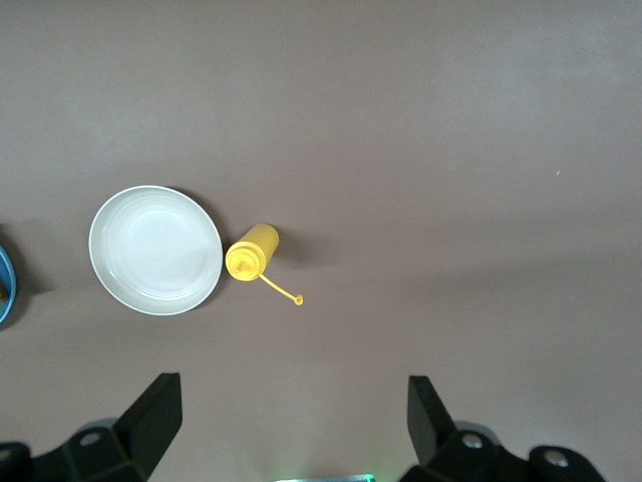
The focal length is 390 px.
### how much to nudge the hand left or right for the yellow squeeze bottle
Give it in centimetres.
left: 7.1 cm

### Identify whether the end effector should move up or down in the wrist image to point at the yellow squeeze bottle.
up

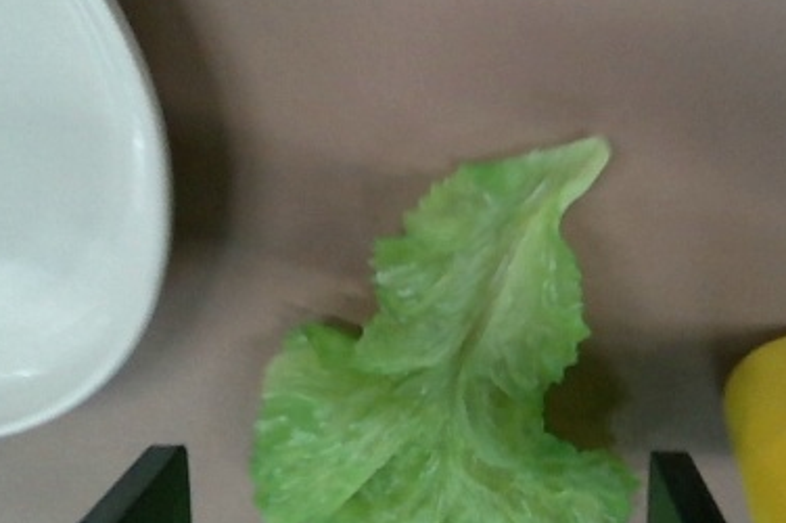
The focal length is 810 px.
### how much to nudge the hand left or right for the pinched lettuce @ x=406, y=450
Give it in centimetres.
left: 1.1 cm

